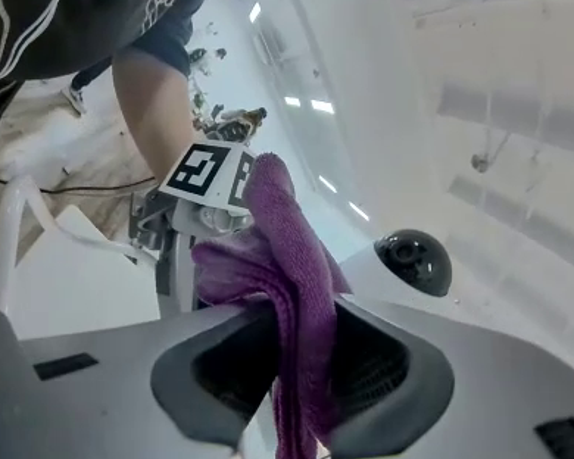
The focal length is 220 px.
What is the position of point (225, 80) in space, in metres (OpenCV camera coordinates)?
(-2.067, -4.672, 5.992)

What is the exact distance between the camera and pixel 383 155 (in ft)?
9.768

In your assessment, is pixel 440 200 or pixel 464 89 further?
pixel 440 200

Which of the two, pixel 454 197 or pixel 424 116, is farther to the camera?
pixel 454 197

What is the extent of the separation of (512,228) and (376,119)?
2.778 metres

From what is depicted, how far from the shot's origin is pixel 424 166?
3233 millimetres

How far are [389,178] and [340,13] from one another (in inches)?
97.88

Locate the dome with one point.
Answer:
[415, 262]

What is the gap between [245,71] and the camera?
6019 mm

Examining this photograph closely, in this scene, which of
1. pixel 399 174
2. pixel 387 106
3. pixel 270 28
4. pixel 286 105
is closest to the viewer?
pixel 387 106

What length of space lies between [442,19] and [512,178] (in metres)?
2.277

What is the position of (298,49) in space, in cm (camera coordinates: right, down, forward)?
(20.8, -475.5, 468.8)

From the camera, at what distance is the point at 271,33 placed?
516.4 centimetres

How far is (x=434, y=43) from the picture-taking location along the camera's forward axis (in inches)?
66.41

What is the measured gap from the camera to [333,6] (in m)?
1.597

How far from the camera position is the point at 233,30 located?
17.234 ft

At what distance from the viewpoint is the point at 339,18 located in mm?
1691

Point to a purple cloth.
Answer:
[286, 286]

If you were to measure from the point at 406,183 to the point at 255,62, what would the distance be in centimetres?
618.4
